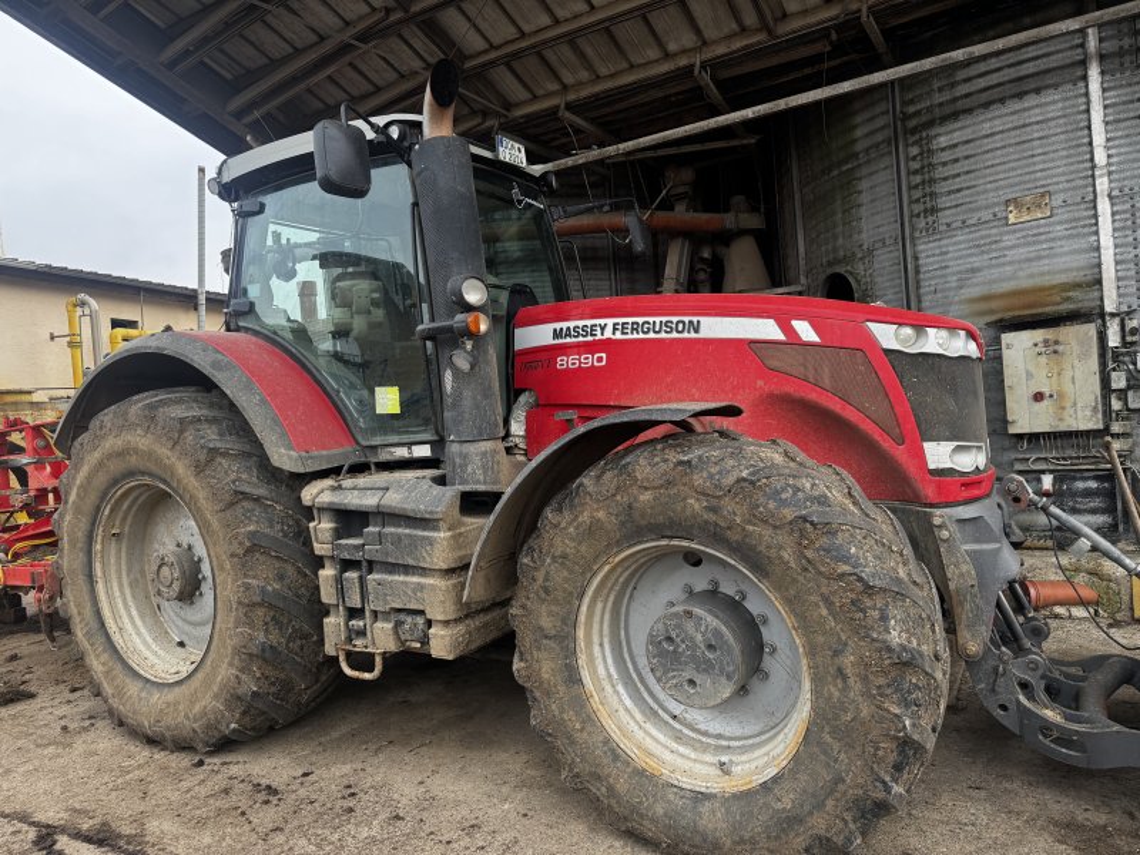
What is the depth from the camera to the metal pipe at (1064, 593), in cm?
298.2
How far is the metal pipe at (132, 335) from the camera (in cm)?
621.1
